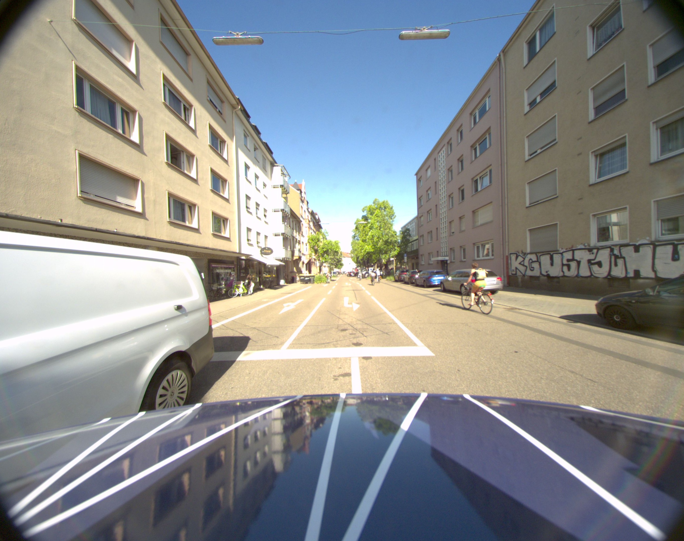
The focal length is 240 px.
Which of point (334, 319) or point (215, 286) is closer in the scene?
point (334, 319)

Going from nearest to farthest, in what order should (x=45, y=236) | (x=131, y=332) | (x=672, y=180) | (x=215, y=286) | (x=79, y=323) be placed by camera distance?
(x=79, y=323) < (x=131, y=332) < (x=45, y=236) < (x=672, y=180) < (x=215, y=286)

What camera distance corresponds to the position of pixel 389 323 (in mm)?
7448

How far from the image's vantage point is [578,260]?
1130 cm

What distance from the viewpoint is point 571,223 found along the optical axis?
37.8 ft

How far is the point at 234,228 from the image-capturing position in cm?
1808

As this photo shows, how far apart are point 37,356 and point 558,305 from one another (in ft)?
43.3

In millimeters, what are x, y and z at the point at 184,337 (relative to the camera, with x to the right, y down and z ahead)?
(-1862, 757, 2821)

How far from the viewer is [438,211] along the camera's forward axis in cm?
2818

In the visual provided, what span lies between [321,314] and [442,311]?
4710 mm

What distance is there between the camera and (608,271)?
9.95 m

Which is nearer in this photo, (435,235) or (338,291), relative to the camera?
(338,291)

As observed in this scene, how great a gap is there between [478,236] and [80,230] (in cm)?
2277

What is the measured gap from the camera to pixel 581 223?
11.1 metres

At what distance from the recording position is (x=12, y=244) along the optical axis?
19.6ft

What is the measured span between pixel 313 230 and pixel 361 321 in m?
53.8

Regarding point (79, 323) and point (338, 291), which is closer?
point (79, 323)

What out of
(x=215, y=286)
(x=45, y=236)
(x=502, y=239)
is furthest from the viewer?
(x=215, y=286)

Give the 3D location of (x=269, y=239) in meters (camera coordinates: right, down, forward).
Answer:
(-8.00, -3.58, 26.05)

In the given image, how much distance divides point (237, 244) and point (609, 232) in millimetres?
21247

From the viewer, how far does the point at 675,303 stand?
470 centimetres

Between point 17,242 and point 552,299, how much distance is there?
1847cm

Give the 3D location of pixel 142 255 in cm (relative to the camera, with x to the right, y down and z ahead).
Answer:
(-819, -70, 978)
